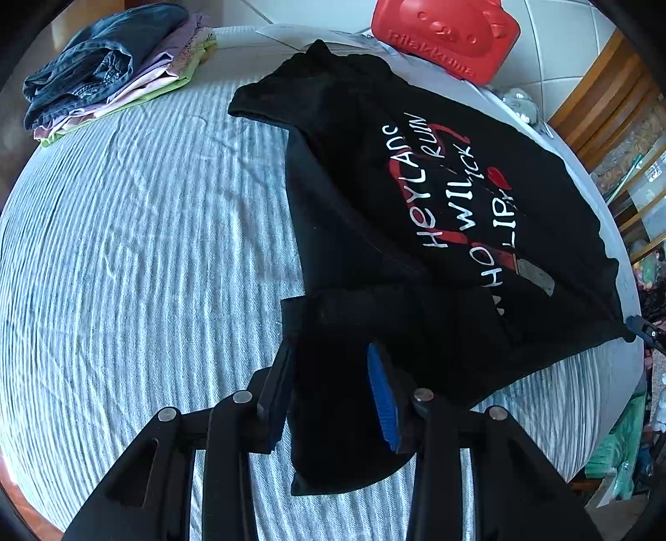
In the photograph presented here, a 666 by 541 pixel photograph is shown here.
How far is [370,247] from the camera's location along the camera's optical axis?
15.0 centimetres

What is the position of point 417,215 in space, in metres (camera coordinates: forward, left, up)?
(0.180, -0.065, 0.050)

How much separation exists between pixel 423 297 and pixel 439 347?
3.1 cm

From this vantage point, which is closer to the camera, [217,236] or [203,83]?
[217,236]

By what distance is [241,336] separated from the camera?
0.440ft

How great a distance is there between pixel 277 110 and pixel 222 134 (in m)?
0.05

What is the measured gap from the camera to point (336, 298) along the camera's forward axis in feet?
0.44

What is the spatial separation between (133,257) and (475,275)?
24.1 centimetres

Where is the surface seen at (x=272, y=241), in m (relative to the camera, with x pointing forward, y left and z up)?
(0.157, 0.036, 0.025)

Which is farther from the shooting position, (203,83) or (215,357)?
(203,83)

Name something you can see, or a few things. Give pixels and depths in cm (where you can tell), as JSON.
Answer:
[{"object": "red bear-shaped case", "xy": [445, 37]}, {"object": "black T-shirt", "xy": [416, 232], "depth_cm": 17.4}, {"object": "striped bedsheet", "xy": [137, 258], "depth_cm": 13.6}]

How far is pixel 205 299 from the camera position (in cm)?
13.7

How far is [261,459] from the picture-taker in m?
0.11

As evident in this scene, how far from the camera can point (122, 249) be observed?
13.6 centimetres

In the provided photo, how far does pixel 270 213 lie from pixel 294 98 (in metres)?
0.13

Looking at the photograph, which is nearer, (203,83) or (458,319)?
(458,319)

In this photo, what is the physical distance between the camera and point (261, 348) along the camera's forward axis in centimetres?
13.4

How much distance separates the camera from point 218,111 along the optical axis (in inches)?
7.75
